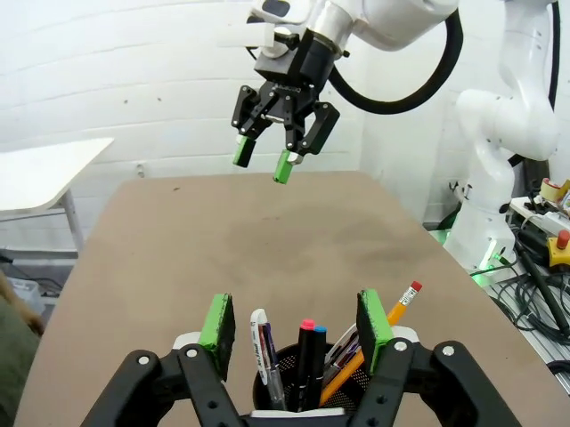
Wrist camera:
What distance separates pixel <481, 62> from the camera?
157.1 cm
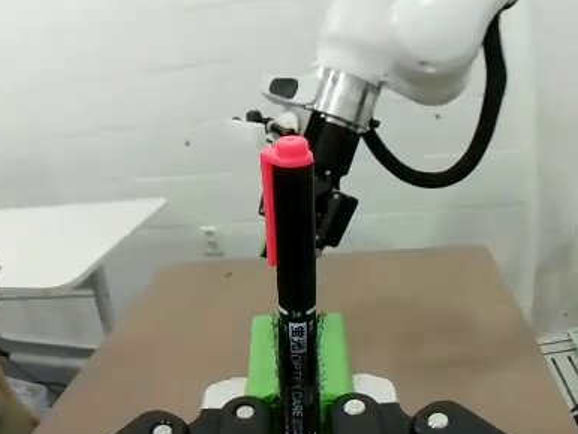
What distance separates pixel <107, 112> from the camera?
183.0 cm
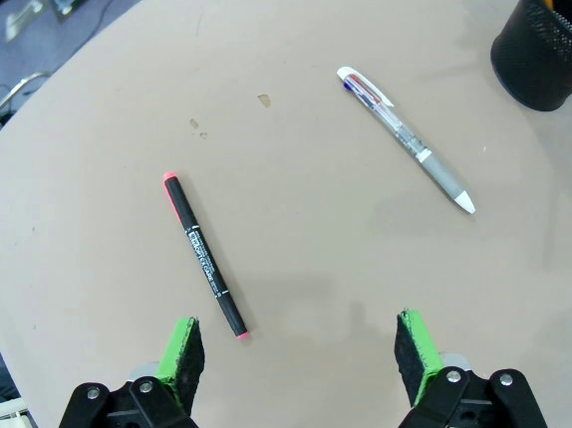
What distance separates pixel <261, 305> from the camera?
24.5 cm
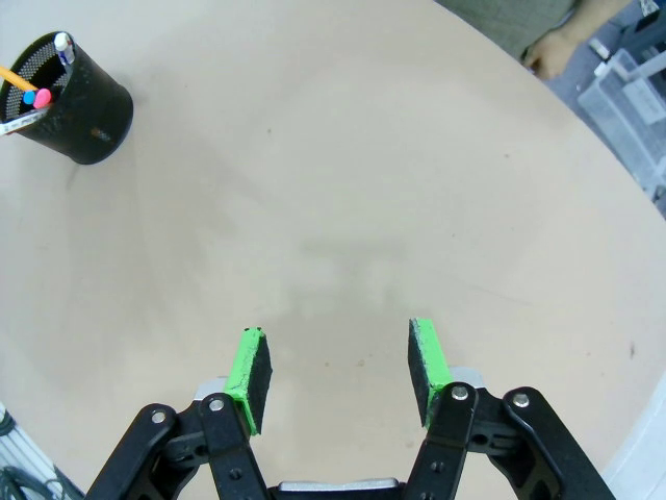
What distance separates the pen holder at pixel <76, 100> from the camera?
20.2 cm
